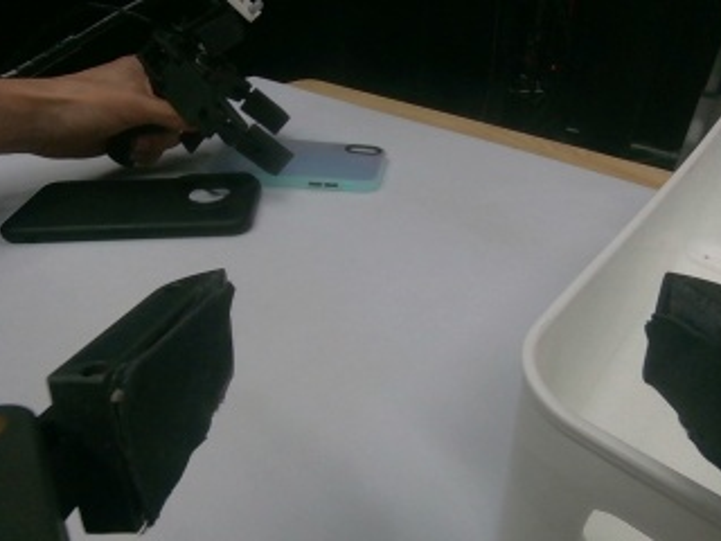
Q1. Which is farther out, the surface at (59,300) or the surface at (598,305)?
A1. the surface at (59,300)

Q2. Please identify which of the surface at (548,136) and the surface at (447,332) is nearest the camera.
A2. the surface at (447,332)

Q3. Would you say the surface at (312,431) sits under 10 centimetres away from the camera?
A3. no

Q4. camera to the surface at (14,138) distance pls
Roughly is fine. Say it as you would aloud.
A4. thirty-four centimetres

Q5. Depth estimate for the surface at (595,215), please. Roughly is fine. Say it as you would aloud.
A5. thirty-five centimetres

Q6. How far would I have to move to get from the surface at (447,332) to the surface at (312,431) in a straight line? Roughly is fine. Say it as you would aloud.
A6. nine centimetres

